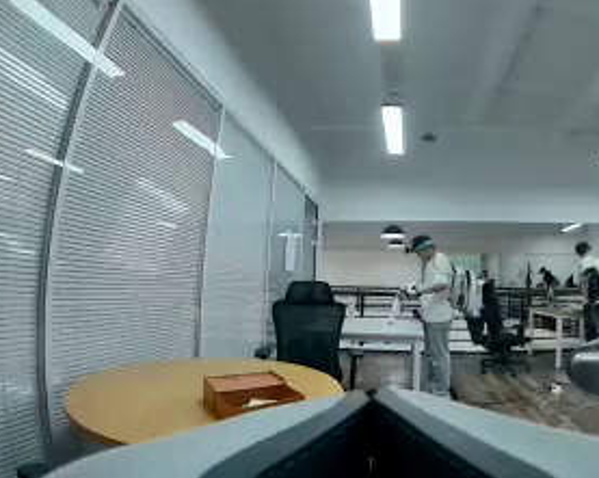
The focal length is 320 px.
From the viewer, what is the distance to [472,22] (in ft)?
8.516

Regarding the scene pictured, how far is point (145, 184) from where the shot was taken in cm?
172.3

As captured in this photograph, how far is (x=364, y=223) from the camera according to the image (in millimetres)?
5406

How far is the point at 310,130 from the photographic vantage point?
457.3 cm

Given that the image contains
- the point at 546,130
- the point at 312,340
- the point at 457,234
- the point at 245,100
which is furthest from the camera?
the point at 457,234

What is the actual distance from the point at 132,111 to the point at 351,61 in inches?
103.90

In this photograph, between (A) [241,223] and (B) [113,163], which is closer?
(B) [113,163]

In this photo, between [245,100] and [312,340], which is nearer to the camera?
[312,340]

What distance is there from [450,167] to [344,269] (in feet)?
8.552

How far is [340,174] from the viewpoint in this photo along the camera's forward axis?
17.501 feet

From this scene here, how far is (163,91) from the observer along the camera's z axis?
178.1 cm

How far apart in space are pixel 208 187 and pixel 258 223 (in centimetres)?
86.5

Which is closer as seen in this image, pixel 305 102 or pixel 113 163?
pixel 113 163

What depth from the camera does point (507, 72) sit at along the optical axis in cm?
314.8

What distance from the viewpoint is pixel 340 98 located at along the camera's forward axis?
407.1 centimetres

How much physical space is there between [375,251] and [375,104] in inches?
105.36

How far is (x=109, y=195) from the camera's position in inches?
58.72

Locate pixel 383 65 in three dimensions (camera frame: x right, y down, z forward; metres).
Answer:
(0.922, -2.055, 3.473)

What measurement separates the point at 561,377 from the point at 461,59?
4.023 metres

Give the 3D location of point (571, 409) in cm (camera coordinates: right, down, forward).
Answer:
(233.0, 158.6, 206.0)

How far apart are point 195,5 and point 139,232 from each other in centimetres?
153.8

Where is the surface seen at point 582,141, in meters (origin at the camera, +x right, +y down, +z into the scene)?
(4.786, -1.727, 4.134)

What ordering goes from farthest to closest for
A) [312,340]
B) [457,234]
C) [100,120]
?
1. [457,234]
2. [312,340]
3. [100,120]
